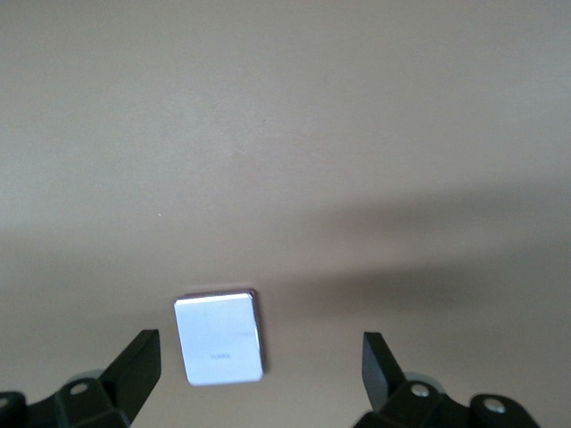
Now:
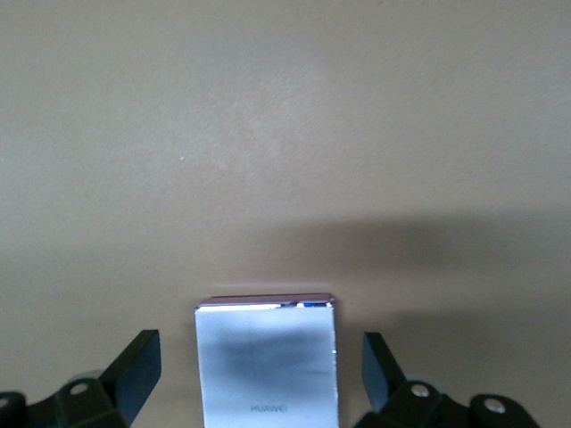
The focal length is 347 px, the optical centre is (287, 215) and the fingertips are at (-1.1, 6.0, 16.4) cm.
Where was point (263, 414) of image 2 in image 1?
[218, 360]
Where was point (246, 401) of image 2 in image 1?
[208, 356]
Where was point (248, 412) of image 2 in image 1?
[210, 362]
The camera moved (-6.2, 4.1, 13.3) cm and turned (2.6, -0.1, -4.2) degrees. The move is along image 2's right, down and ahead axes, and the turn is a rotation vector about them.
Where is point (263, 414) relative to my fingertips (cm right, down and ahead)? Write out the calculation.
Same point in image 1: (218, 360)
Lens distortion: small
Corrected for the turn = (218, 360) rotated by (-2.6, 0.1, 4.2) degrees = (206, 373)
Shift in x = 206 - 263 = -57 px
Pixels from centre = 206 - 287 = -81 px
Depth = (focal length * move right - pixels from centre * move ahead) / shift = (347 * (-6.2) - (-81) * 13.3) / (-57) = (-2151.4 - (-1077.3)) / (-57) = -1074.1 / (-57) = 18.8 cm
Right of the camera = (x - centre x) * depth / focal length = (263 - 287) * 18.8 / 347 = -1.3 cm
Down from the camera = (y - centre y) * depth / focal length = (414 - 215) * 18.8 / 347 = 10.8 cm
From the fingertips = (right, down, depth) - fingertips = (-1.3, 10.8, 18.8) - (-1.1, 6.0, 16.4) = (-0.2, 4.8, 2.4) cm
Between the fingers? no
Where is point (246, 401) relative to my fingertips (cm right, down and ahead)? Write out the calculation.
Same point in image 1: (208, 356)
Lens distortion: small
Corrected for the turn = (208, 356) rotated by (-2.6, 0.1, 4.2) degrees = (196, 368)
Shift in x = 196 - 246 = -50 px
Pixels from centre = 196 - 287 = -91 px
Depth = (focal length * move right - pixels from centre * move ahead) / shift = (347 * (-6.2) - (-91) * 13.3) / (-50) = (-2151.4 - (-1210.3)) / (-50) = -941.1 / (-50) = 18.8 cm
Right of the camera = (x - centre x) * depth / focal length = (246 - 287) * 18.8 / 347 = -2.2 cm
Down from the camera = (y - centre y) * depth / focal length = (401 - 215) * 18.8 / 347 = 10.1 cm
From the fingertips = (right, down, depth) - fingertips = (-2.2, 10.1, 18.8) - (-1.1, 6.0, 16.4) = (-1.1, 4.1, 2.4) cm
Between the fingers? no
